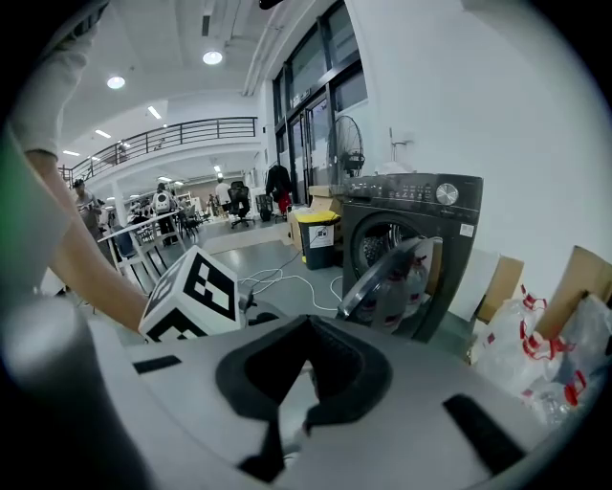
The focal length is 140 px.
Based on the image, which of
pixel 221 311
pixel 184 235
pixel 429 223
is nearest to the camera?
pixel 221 311

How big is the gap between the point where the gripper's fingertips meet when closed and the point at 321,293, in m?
1.109

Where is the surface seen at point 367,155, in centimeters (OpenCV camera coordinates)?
(59.4, -90.5, 127.6)

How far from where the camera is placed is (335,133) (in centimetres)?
191.0

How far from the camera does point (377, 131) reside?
1087 mm

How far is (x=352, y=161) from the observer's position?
3.881 ft

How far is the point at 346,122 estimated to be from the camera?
67.33 inches

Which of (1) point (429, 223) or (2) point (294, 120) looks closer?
(1) point (429, 223)

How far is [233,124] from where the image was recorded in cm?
388.7

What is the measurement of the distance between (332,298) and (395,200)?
2.825ft

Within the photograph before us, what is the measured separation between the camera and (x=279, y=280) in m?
1.346

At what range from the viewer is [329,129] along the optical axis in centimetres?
200.4

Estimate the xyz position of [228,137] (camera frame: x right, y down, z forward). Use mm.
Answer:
(-2815, -3702, 3919)

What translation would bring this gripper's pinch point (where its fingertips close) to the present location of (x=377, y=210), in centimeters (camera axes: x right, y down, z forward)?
(28.8, -19.5, 45.1)

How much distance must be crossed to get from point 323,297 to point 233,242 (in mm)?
2071

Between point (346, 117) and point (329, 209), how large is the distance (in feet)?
4.762

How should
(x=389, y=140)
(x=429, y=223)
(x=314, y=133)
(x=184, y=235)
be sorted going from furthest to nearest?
(x=184, y=235), (x=314, y=133), (x=389, y=140), (x=429, y=223)

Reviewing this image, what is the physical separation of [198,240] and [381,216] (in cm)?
361.7

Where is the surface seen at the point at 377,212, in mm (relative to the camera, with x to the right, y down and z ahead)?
(285, -131, 566)

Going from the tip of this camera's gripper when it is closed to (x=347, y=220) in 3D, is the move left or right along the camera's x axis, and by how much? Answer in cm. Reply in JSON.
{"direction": "right", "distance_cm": 21.2}

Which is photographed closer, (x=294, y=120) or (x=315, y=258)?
(x=315, y=258)

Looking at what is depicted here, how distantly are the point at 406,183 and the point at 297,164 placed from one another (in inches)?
130.20

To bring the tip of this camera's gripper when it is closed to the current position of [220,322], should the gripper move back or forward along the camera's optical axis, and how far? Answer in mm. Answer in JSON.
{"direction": "back", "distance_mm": 18}

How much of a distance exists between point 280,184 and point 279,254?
208.4cm

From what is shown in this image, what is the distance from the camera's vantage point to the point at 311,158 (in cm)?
265.1

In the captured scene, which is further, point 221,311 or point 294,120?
point 294,120

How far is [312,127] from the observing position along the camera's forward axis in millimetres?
2390
